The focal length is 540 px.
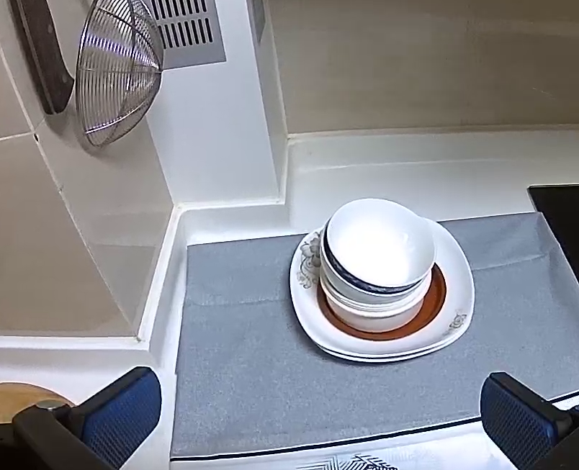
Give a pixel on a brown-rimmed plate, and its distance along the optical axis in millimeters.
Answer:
(436, 304), 602 millimeters

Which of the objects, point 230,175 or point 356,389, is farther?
point 230,175

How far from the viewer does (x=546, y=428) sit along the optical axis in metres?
0.100

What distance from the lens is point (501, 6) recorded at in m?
0.660

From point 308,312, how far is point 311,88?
34.5 cm

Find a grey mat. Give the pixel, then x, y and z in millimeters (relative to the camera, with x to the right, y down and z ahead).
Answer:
(241,373), at (-56, 157, 598)

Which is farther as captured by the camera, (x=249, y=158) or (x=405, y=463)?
(x=249, y=158)

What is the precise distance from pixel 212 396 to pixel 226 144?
312mm

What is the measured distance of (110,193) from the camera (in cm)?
53.9

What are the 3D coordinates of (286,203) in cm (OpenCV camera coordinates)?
(-0.4, -4.5, 75.7)

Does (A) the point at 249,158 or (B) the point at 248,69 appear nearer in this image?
(B) the point at 248,69

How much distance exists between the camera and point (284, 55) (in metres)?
0.740

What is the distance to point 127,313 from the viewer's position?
56.6 centimetres

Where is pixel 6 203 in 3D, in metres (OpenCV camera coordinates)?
(-0.260, -0.030, 0.445)

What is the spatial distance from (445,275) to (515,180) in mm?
266

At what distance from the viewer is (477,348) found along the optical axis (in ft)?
1.893

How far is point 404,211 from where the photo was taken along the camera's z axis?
59.0 cm

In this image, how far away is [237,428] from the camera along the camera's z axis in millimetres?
548

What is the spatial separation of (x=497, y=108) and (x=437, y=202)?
0.185 m
